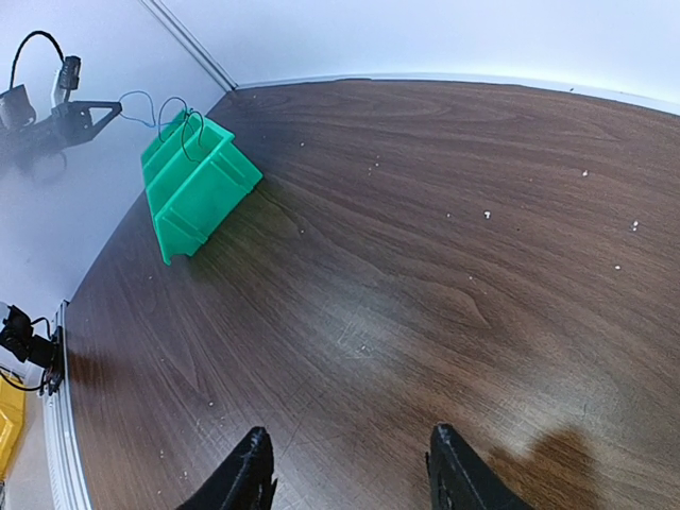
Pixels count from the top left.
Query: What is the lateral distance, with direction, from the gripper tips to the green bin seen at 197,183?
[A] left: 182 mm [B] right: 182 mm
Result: A
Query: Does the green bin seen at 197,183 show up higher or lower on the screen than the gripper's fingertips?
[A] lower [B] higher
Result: B
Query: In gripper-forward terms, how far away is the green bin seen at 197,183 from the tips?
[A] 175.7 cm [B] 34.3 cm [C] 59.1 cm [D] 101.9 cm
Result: B
